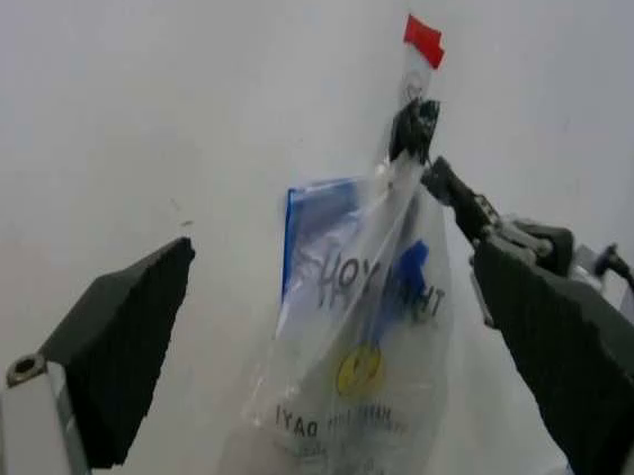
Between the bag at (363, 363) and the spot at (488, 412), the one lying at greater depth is the spot at (488, 412).
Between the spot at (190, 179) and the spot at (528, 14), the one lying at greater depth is the spot at (528, 14).
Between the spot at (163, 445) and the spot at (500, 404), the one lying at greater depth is the spot at (500, 404).
